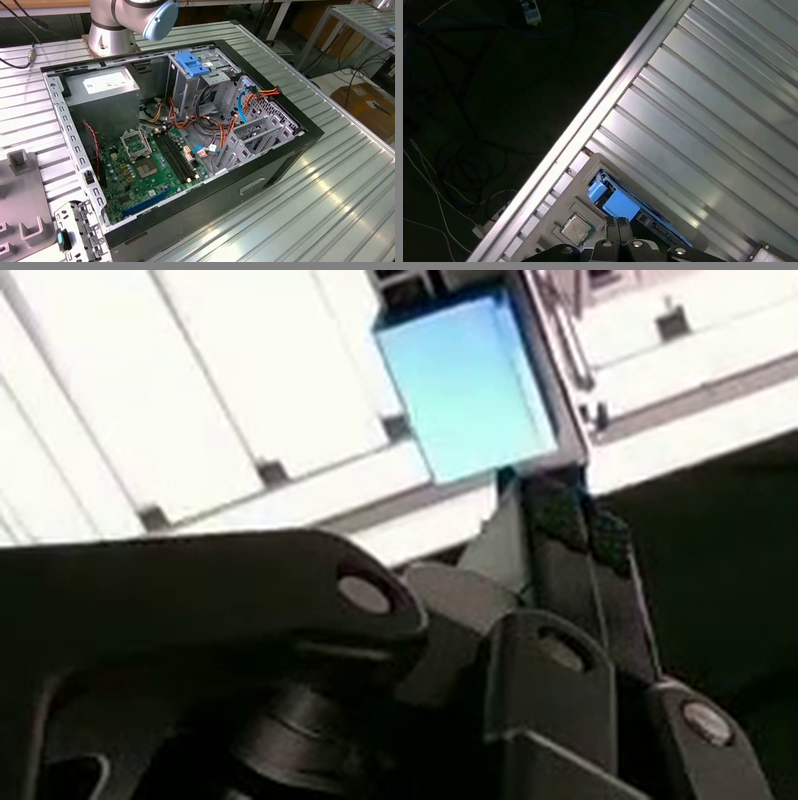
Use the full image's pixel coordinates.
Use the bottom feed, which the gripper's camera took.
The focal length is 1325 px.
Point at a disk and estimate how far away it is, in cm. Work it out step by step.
Location: (465, 388)
Edge pixels: (439, 305), (494, 470)
Size in the image = sqrt((494 - 439)^2 + (470 - 305)^2) = 174 px
True size ≈ 2.6 cm
Depth = focal length * true size / size in the image = 1325 * 2.6 / 174 = 19.8 cm
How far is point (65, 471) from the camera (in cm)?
38.3
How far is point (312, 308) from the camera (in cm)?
35.3
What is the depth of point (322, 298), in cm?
35.2
